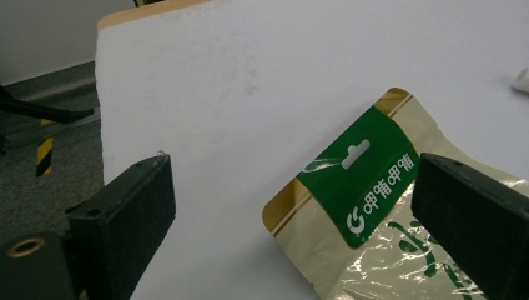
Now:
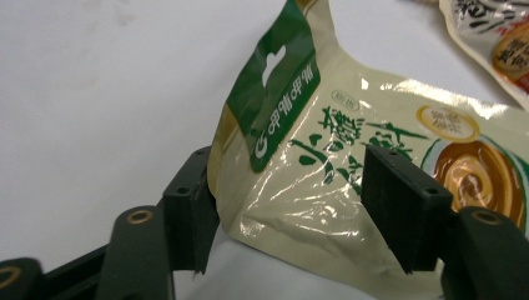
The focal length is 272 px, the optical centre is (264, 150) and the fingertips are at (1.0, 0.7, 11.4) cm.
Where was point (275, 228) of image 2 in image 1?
out of view
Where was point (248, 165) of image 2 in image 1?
[340, 238]
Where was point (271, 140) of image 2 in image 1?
[368, 219]
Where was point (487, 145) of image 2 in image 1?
out of view
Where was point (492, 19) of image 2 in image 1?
out of view
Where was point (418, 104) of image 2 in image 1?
out of view
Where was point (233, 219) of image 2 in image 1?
[329, 291]
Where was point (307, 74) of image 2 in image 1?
[406, 163]
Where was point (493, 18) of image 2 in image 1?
out of view
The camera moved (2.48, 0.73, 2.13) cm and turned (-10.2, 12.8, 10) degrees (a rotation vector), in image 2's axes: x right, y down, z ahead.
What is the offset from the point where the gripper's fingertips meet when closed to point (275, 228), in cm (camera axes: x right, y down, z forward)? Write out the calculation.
In image 1: out of view, so can't triangulate
Estimated depth ≈ 12.3 cm
Right of the camera = (x − centre x) × depth ÷ focal length = (275 − 264) × 12.3 ÷ 272 = 0.5 cm
Down from the camera = (y − centre y) × depth ÷ focal length = (228 − 150) × 12.3 ÷ 272 = 3.5 cm
From the fingertips = (right, down, depth) − fingertips = (0.5, 3.5, 12.3) − (1.0, 0.7, 11.4) = (-0.5, 2.8, 0.9) cm
If I closed now, would that point be between the fingertips? no
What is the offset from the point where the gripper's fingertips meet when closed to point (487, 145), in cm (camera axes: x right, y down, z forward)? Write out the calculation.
In image 1: out of view, so can't triangulate
Estimated depth ≈ 14.4 cm
Right of the camera = (x − centre x) × depth ÷ focal length = (487 − 264) × 14.4 ÷ 272 = 11.8 cm
Down from the camera = (y − centre y) × depth ÷ focal length = (145 − 150) × 14.4 ÷ 272 = -0.3 cm
From the fingertips = (right, down, depth) − fingertips = (11.8, -0.3, 14.4) − (1.0, 0.7, 11.4) = (10.8, -1.0, 3.0) cm
If I closed now, would that point be between the fingertips? no
